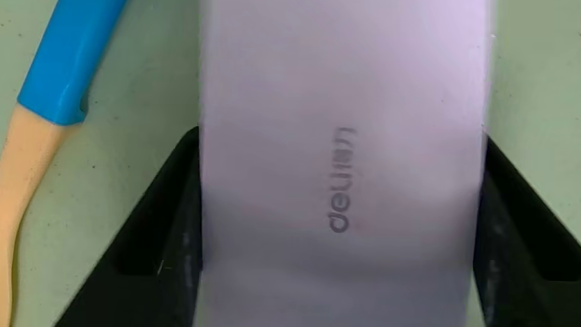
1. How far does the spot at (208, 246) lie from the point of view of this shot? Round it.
0.10 metres
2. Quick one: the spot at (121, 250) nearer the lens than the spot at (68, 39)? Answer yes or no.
Yes
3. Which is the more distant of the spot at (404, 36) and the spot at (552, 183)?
The spot at (552, 183)
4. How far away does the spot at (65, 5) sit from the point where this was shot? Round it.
0.11 metres
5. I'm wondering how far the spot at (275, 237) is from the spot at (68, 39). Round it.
0.07 metres
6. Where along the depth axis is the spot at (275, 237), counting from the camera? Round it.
0.10 metres
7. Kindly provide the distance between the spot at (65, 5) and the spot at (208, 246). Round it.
0.07 metres
